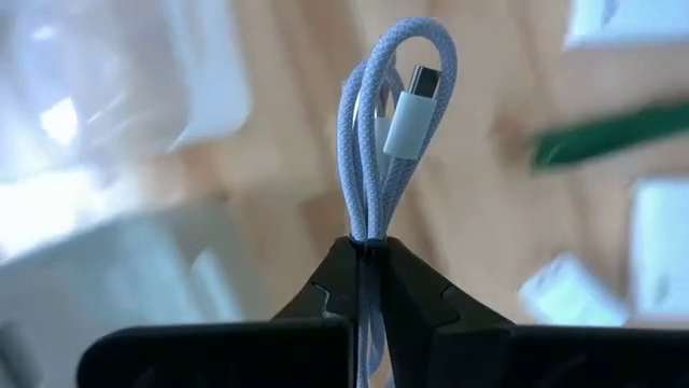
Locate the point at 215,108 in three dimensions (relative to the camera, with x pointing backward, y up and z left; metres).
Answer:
(-0.252, 0.064, 0.095)

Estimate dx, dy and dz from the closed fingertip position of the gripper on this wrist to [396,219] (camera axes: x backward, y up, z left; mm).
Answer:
(-135, 3, -24)

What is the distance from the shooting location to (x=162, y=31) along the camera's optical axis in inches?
9.75

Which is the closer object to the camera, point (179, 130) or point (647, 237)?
point (647, 237)

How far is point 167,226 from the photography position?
277 millimetres

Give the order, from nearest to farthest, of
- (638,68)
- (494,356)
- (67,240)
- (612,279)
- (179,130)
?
(494,356) < (638,68) < (612,279) < (179,130) < (67,240)

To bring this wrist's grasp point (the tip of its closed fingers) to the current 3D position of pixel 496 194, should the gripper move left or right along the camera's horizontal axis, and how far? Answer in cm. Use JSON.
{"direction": "right", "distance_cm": 8.8}

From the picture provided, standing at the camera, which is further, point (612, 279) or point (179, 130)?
point (179, 130)

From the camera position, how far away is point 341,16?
224mm

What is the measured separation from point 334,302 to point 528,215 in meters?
0.203

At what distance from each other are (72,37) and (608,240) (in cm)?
40.7

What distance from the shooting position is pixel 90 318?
305 millimetres

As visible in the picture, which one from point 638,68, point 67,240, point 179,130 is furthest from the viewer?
point 67,240

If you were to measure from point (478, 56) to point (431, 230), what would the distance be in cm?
11.5

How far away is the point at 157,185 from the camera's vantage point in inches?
10.77

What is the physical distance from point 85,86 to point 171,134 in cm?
8.0

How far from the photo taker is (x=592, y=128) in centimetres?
20.7

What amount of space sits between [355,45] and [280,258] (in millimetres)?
161

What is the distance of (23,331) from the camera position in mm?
269

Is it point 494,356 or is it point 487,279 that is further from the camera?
point 487,279

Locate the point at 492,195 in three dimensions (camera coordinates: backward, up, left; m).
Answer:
(-0.230, 0.001, -0.096)

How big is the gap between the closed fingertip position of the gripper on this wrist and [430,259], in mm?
147

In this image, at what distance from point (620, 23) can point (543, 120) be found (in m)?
0.061

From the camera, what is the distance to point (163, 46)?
250mm

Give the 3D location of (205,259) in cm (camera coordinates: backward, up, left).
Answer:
(-27.7, -5.0, 11.3)

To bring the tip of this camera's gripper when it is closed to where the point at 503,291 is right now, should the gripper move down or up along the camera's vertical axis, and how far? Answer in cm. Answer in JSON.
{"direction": "down", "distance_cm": 4.7}

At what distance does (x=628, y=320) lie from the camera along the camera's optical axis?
21.7 cm
